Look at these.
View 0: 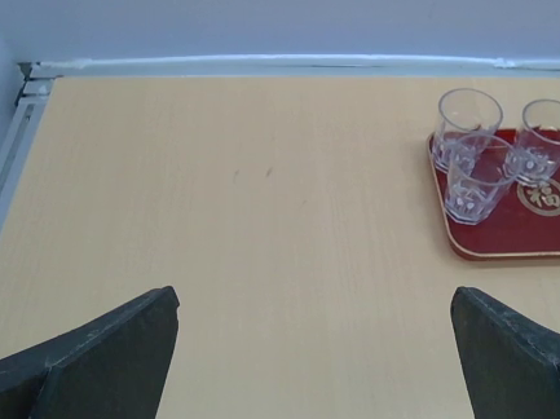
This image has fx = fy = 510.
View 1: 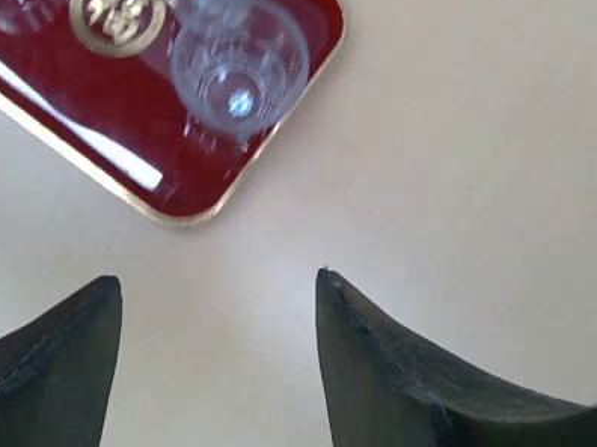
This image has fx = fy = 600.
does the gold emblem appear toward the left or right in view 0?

right

